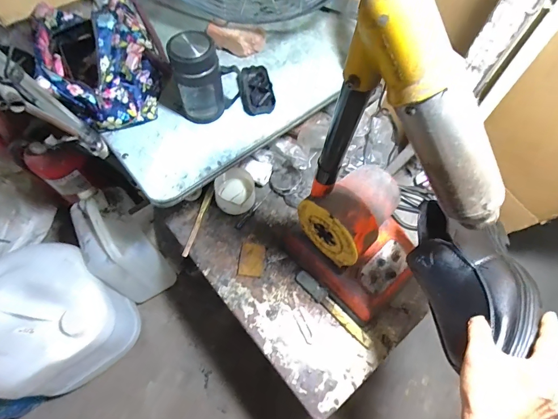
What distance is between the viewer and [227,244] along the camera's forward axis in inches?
28.06

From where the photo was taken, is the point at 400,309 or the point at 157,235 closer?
the point at 400,309

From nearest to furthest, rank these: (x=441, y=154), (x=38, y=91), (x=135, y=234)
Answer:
1. (x=441, y=154)
2. (x=38, y=91)
3. (x=135, y=234)

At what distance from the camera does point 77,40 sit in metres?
0.626

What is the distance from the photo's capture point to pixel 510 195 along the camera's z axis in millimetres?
753

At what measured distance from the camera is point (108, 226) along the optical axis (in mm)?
776

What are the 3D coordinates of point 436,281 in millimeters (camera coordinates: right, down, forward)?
(198, 90, 414)

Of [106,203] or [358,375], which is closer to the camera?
[358,375]

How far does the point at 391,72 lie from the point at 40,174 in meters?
0.887

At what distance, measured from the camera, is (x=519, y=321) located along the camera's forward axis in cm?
33.3

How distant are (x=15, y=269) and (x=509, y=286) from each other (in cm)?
91.1

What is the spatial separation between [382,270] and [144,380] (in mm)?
760

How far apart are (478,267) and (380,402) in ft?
2.295

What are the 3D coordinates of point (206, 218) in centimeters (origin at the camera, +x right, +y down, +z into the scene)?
(-16.1, 1.9, 73.1)

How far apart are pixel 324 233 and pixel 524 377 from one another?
1.034 feet

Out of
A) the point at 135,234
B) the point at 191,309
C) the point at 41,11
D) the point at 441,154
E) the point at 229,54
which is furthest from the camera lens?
the point at 191,309

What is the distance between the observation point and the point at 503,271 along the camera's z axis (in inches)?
14.84

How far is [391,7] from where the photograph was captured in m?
0.244

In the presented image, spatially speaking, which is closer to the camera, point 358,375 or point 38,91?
point 38,91

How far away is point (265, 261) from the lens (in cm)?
69.5

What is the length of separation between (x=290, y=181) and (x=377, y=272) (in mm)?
279

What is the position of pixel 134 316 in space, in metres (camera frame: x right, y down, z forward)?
(-0.392, 0.290, 0.895)

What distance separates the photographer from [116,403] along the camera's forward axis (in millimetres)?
912
